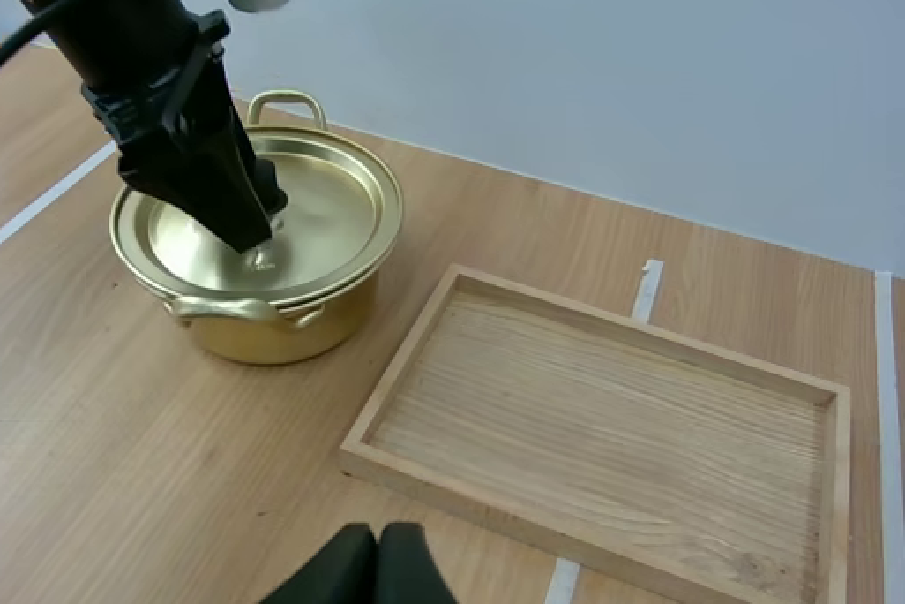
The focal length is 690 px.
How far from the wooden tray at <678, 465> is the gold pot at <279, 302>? 23.7 cm
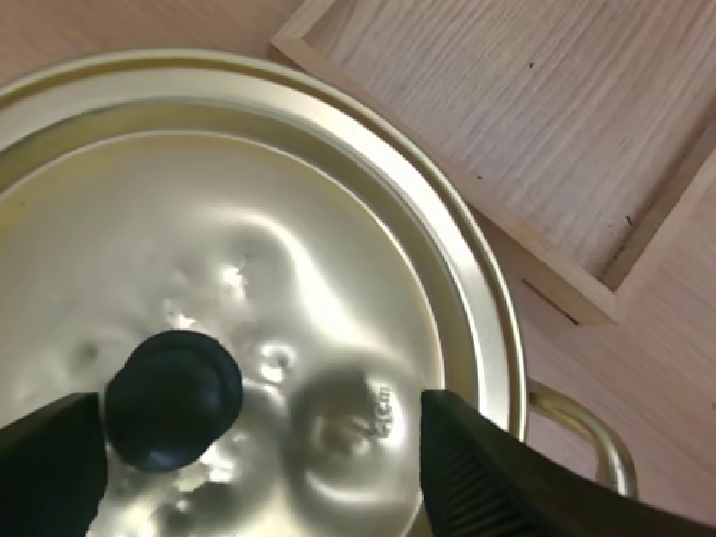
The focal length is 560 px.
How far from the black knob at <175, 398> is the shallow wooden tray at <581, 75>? 20.6 cm
